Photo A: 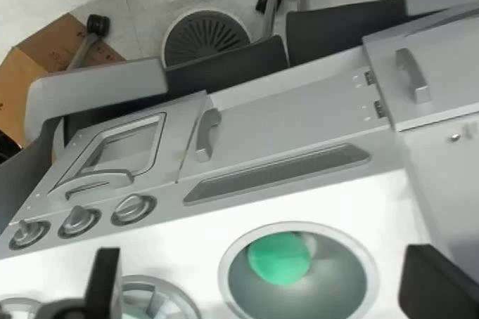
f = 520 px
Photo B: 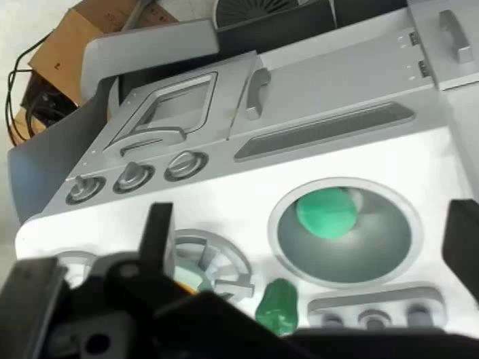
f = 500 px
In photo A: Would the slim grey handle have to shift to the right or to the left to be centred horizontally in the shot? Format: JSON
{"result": "left"}
